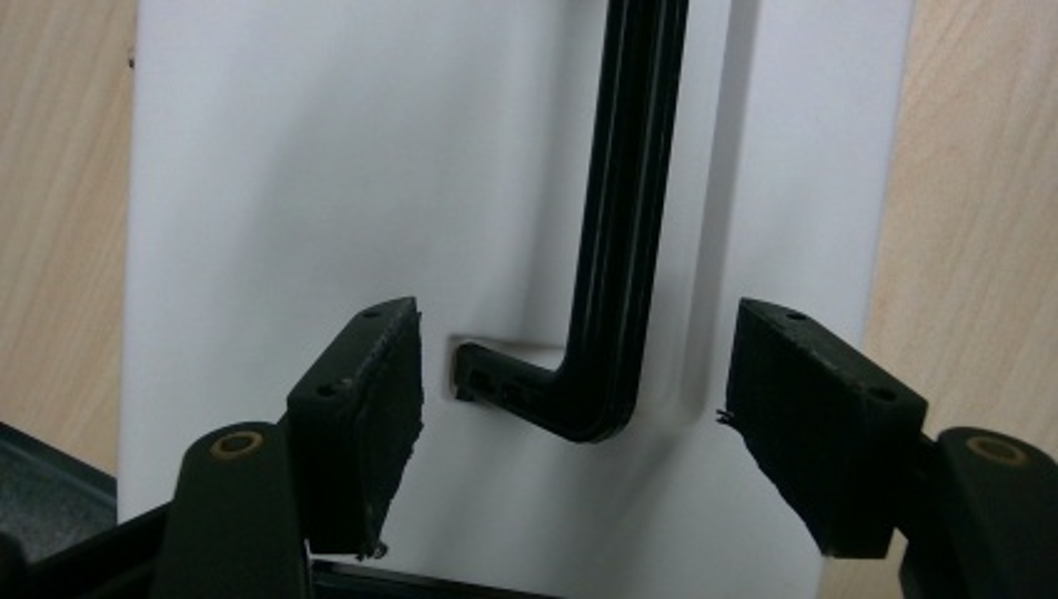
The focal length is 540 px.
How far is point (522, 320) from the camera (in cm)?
12.7
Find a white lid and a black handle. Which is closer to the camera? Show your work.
White lid: at (313, 163), depth ~ 12.7 cm
Black handle: at (617, 250), depth ~ 9.4 cm
Compare the depths: 9.4 < 12.7
Answer: black handle
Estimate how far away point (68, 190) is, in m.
0.163
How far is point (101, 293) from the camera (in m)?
0.166
